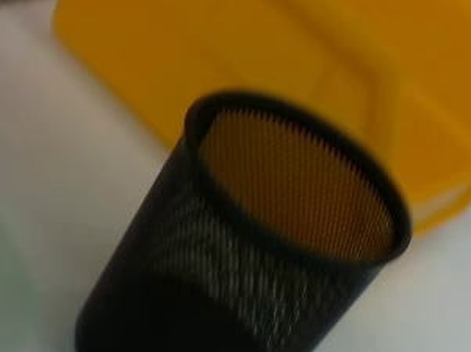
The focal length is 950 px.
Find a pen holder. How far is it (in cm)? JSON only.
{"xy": [299, 255], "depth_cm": 28.1}
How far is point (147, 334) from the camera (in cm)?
32.4
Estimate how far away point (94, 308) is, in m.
0.35
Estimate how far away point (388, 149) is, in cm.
37.8
